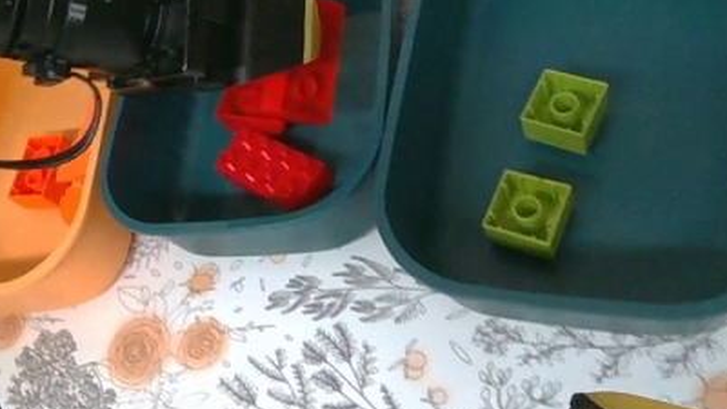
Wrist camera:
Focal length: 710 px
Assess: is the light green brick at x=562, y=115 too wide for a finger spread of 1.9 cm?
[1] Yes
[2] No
[1] Yes
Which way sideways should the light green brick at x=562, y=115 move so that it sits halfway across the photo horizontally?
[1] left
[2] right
[1] left
